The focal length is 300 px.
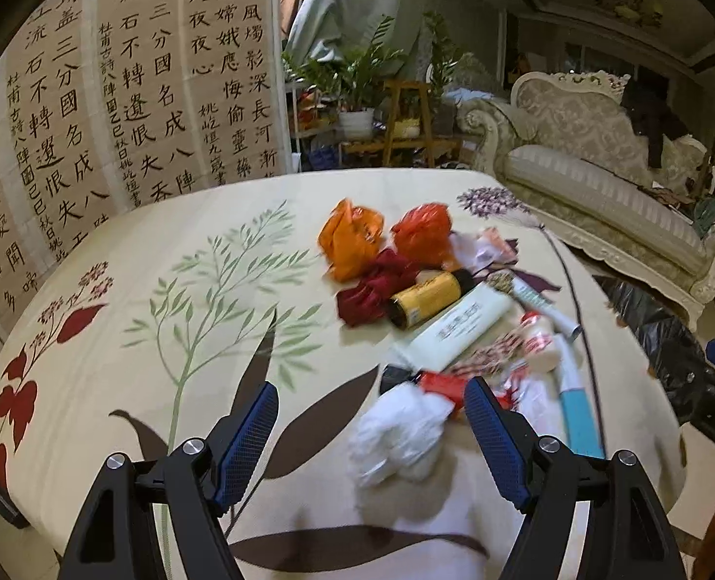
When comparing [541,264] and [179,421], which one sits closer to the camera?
[179,421]

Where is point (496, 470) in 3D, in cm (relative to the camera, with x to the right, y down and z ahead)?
(4.2, 5.5, 7.2)

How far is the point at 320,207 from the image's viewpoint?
36.0cm

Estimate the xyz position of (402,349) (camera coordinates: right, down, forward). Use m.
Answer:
(0.029, 0.038, 0.189)

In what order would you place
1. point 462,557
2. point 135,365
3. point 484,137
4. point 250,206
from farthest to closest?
point 484,137
point 250,206
point 135,365
point 462,557

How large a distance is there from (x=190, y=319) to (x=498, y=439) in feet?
0.76

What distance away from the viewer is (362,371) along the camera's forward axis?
0.586 ft

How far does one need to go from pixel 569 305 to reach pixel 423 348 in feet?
0.47

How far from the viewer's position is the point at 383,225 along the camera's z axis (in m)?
0.29

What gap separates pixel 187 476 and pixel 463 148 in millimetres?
2844

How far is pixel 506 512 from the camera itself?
0.10 metres

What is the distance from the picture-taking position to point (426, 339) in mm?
188

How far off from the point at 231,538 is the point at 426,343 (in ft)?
0.54

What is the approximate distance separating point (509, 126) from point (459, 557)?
1750 millimetres

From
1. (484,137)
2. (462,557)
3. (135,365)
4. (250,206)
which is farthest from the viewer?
(484,137)

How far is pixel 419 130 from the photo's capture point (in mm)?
1182

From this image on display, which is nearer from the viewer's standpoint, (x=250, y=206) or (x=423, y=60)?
(x=250, y=206)

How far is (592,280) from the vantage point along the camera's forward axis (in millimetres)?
234

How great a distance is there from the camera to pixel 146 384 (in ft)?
0.55

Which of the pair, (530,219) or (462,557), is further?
(530,219)

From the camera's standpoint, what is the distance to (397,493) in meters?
0.12

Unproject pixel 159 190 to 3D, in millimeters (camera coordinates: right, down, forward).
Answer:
(-621, -321, 752)

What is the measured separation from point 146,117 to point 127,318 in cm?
77.4
